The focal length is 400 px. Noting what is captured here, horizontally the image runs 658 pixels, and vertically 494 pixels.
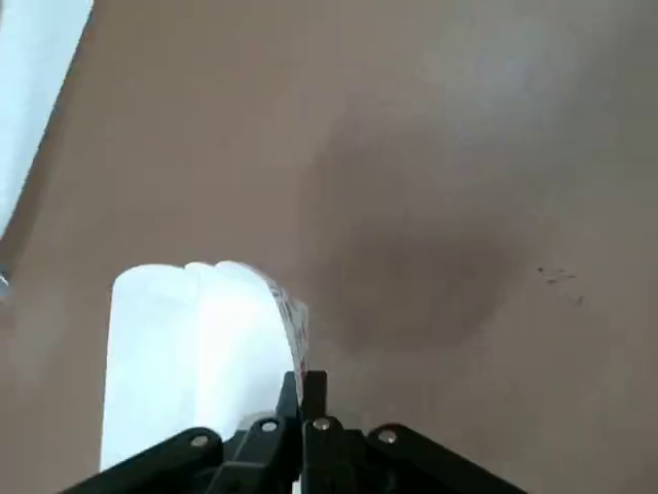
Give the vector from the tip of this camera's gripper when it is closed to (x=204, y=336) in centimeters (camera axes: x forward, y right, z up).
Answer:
(2.8, -5.0, 1.4)

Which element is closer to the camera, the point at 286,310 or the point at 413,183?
the point at 286,310

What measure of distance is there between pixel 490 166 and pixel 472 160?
0.038 feet

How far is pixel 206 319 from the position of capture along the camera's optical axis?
0.603 ft

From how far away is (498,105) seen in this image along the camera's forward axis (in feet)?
0.773

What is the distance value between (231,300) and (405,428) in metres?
0.101

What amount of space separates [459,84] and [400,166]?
59 mm

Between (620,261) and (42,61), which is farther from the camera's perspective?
(42,61)

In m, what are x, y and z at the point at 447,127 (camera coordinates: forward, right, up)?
(0.246, 0.073, 0.075)

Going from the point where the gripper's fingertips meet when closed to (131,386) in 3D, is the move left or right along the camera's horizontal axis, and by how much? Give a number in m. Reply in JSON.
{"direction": "left", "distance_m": 0.084}

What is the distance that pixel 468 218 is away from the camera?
0.250m

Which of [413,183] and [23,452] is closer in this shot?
[413,183]

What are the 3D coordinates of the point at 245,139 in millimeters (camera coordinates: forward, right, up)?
(288, -62, 79)

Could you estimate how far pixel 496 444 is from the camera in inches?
10.45

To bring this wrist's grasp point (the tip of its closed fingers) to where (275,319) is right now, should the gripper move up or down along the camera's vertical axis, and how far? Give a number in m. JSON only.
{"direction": "up", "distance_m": 0.024}

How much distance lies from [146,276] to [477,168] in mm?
196

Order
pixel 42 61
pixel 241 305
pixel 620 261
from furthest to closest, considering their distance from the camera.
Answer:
pixel 42 61 → pixel 620 261 → pixel 241 305

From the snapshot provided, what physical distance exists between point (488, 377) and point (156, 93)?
1.039 feet

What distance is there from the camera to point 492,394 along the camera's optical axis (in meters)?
0.261

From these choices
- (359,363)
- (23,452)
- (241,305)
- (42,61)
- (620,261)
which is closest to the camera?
(241,305)

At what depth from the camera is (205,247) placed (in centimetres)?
31.1

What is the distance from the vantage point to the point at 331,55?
0.855ft

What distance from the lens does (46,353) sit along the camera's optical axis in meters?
0.382

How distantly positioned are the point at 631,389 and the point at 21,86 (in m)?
0.514

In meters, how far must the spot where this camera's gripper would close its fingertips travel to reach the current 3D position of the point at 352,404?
0.152

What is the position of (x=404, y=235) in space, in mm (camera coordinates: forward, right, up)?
(264, 49, 9)

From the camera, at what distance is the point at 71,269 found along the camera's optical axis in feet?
1.172
